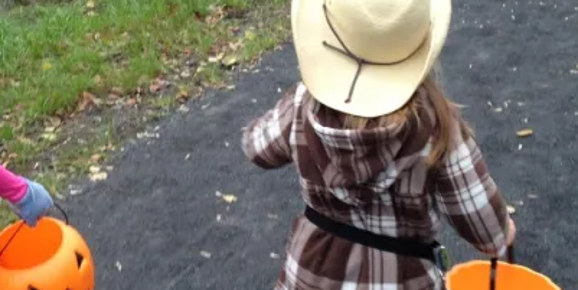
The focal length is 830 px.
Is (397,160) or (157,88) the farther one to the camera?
(157,88)

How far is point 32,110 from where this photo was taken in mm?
5348

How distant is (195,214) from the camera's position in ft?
13.3

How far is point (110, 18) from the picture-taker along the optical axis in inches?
277

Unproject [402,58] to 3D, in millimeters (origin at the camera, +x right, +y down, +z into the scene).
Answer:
(269, -206, 1992)

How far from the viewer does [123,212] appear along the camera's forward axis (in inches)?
163

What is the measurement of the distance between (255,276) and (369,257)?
1.48 metres

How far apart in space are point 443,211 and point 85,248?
1118 millimetres

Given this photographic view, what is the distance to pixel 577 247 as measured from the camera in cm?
364

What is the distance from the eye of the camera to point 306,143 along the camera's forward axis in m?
2.09

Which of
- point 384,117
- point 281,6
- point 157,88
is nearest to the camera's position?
point 384,117

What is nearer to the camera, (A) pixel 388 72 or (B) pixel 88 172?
(A) pixel 388 72

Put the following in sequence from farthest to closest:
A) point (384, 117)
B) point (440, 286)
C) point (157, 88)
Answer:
point (157, 88)
point (440, 286)
point (384, 117)

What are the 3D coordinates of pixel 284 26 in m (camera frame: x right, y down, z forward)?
(-0.04, -0.96, 6.74)

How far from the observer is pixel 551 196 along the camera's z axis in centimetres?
403

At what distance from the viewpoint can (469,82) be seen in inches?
211

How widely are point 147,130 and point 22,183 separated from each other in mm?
2776

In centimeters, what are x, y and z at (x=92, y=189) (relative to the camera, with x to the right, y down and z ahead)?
(-105, 24, 439)

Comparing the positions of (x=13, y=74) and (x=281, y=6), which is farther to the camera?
(x=281, y=6)

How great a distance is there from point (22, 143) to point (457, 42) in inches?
124

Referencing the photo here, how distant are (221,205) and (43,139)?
153cm

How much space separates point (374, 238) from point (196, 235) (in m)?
1.87

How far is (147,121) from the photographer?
17.1 ft
